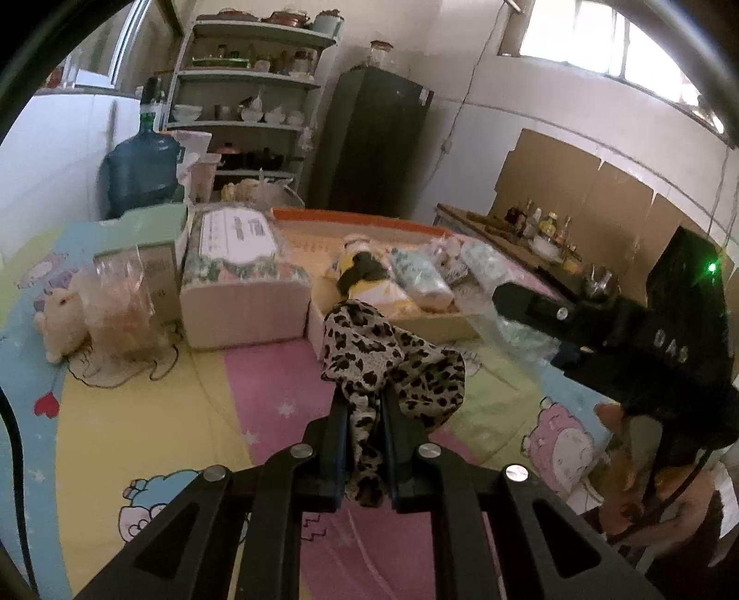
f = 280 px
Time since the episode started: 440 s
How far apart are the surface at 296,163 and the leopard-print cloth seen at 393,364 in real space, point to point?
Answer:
I'd say 203.7 cm.
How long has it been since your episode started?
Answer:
440 seconds
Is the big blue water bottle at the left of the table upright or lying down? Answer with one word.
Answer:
Upright
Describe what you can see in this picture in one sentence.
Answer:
My black gripper is holding a leopard-print cloth over a table with a colorful cartoon-sheep tablecloth, with boxes and packages on it and kitchen shelves in the background.
